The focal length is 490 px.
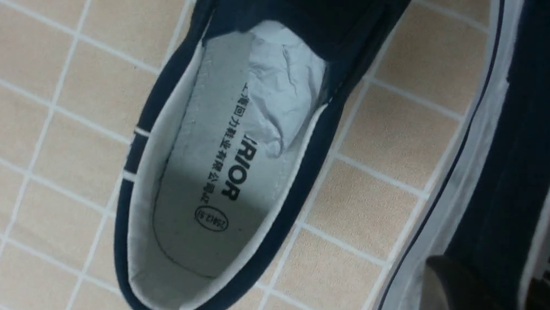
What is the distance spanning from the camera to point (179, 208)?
239 millimetres

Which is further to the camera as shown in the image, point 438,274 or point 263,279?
point 263,279

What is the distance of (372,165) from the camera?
242 millimetres

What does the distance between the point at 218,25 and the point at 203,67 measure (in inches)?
1.77

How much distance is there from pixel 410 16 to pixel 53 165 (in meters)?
0.20

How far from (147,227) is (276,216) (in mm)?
58

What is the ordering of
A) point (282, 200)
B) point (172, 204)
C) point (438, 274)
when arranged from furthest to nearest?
1. point (172, 204)
2. point (282, 200)
3. point (438, 274)

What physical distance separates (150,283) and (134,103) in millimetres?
100

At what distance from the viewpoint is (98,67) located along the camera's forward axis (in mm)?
255

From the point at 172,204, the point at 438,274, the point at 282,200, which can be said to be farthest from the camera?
the point at 172,204

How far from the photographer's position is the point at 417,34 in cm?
23.3

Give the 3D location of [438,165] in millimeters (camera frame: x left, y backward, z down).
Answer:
(-77, -238, 5)

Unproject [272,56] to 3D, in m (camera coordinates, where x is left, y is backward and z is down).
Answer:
(0.001, -0.211, -0.041)

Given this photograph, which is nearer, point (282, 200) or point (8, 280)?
point (282, 200)

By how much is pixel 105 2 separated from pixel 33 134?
80 millimetres

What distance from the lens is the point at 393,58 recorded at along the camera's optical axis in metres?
0.23

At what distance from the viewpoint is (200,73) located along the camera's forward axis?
0.745 feet

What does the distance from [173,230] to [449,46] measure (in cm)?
15.5

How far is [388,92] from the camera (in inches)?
9.35

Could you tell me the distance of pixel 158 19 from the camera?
24.9cm

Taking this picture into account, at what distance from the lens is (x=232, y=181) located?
236 millimetres

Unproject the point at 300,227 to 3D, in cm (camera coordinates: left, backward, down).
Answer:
(-1.3, -25.0, 3.7)

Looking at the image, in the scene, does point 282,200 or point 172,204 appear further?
point 172,204
